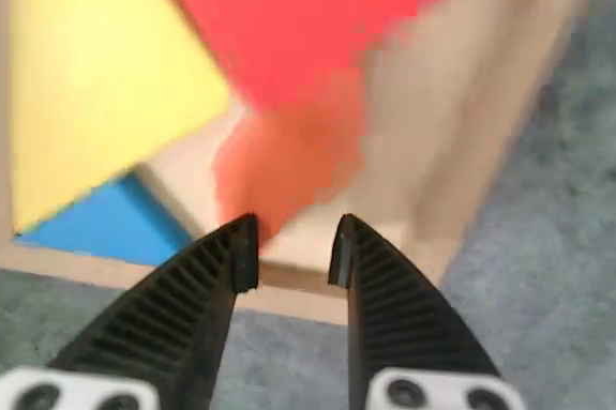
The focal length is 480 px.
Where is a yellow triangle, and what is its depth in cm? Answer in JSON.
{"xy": [114, 77], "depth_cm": 10.6}
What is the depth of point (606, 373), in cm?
15.7
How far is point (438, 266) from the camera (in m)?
0.135
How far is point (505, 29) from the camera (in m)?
0.106
